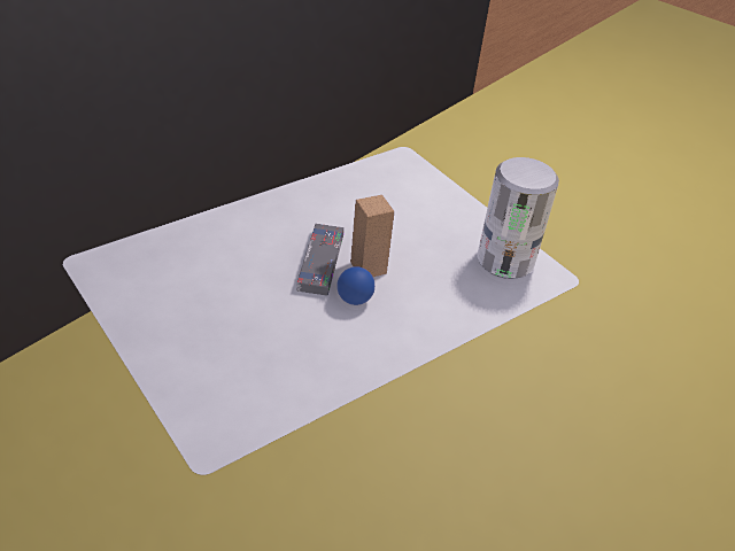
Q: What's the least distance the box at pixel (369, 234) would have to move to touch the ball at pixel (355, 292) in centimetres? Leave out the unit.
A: 1.2
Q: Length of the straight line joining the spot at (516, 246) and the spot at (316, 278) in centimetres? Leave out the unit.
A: 21.6
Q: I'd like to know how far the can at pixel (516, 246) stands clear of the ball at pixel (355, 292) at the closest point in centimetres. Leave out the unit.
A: 13.5
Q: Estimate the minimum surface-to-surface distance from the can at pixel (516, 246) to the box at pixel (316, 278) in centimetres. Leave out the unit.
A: 15.5
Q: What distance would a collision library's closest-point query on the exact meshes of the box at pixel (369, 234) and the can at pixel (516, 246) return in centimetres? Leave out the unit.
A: 10.7
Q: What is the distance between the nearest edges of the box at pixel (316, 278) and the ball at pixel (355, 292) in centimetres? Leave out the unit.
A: 1.0
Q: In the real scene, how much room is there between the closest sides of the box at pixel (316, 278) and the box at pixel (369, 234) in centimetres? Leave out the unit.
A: 1.5
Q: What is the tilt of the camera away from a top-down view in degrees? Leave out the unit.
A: 49
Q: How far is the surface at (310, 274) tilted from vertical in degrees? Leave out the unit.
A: 90
